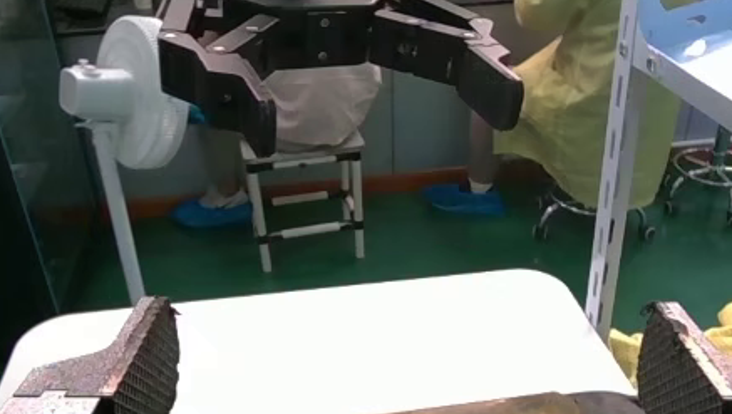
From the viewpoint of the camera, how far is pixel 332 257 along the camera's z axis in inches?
92.42

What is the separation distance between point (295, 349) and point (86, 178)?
1.96m

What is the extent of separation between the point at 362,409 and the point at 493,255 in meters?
1.78

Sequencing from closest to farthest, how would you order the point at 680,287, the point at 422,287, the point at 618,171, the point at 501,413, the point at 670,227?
1. the point at 501,413
2. the point at 618,171
3. the point at 422,287
4. the point at 680,287
5. the point at 670,227

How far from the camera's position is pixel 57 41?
234.3 centimetres

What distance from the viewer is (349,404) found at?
2.034 ft

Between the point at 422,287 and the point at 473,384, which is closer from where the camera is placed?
the point at 473,384

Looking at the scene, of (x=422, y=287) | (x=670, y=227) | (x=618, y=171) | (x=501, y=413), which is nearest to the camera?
(x=501, y=413)

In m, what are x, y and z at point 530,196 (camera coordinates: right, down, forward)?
(0.603, -0.033, 2.701)

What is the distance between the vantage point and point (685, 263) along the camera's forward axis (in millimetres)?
2244

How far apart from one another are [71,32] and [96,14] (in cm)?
14.5

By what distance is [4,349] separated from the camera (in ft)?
6.12

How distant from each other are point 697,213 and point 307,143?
1.38 meters

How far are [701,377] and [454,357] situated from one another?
572mm

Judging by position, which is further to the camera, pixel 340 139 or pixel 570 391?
pixel 340 139

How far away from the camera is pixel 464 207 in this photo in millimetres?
2562

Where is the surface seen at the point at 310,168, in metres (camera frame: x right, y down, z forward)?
(-0.179, -0.120, 2.398)

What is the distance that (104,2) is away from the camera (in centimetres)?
251.9

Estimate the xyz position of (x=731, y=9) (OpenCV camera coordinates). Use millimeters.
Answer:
(310, -167, 634)

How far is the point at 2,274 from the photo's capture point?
5.795 feet

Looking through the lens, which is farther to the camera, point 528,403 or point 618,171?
point 618,171

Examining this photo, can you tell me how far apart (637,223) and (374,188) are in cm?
92.3

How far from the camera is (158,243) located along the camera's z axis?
245.1 centimetres
